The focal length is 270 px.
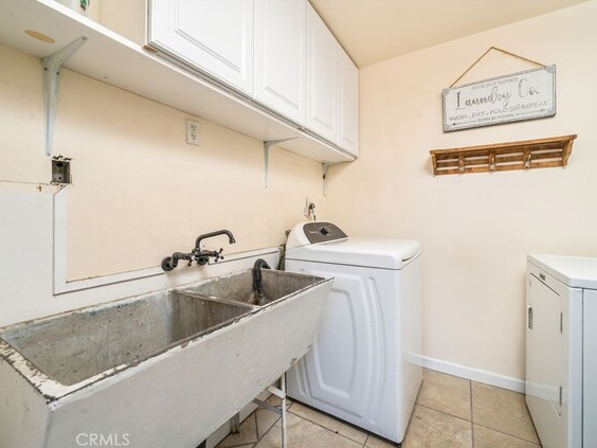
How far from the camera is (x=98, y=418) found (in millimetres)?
535

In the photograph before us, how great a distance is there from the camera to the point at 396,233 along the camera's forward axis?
2.35 meters

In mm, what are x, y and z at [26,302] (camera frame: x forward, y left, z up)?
(839, 854, -246)

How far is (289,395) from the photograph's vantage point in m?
1.84

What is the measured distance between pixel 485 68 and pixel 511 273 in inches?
58.8

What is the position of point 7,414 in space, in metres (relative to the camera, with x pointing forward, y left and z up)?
(0.58, 0.63, -0.42)

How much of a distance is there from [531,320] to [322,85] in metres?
1.98

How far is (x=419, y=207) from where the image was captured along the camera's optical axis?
2253 mm

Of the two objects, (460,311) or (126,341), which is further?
(460,311)

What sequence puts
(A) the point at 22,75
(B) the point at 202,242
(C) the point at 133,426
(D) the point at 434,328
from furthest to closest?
1. (D) the point at 434,328
2. (B) the point at 202,242
3. (A) the point at 22,75
4. (C) the point at 133,426

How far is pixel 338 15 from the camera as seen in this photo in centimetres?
184

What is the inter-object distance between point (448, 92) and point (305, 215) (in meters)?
1.45

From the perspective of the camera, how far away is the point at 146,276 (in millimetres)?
1158

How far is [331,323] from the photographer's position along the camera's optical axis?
5.39 feet

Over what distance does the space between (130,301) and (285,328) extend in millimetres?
604

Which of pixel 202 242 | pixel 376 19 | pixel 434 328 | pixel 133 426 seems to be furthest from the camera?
pixel 434 328

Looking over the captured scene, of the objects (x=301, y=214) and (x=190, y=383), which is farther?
(x=301, y=214)

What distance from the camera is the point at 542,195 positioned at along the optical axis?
1.87 m

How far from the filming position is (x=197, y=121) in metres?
1.40

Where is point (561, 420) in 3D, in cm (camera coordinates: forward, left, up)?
(119, -112, -84)

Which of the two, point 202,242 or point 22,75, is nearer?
point 22,75

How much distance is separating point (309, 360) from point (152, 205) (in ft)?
4.26

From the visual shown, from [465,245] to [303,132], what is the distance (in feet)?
4.87
